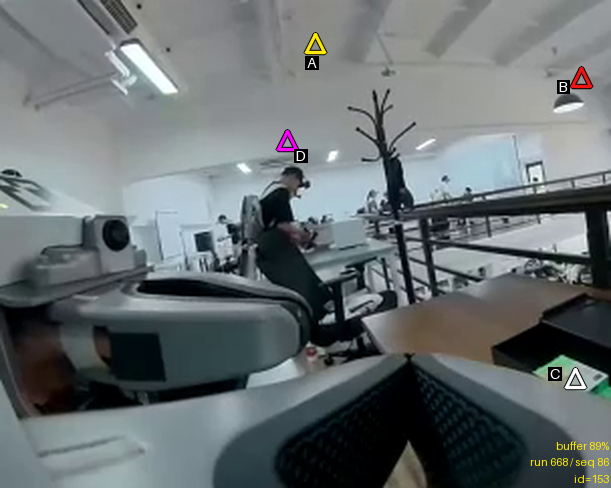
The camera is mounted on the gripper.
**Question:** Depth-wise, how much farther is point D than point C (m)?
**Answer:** Approximately 4.36 meters

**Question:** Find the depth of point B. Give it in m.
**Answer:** Approximately 3.71 meters

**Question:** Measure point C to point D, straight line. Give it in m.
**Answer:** Approximately 4.77 meters

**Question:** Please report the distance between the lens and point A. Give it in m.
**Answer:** Approximately 3.89 meters

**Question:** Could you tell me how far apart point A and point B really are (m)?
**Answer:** Approximately 5.13 meters

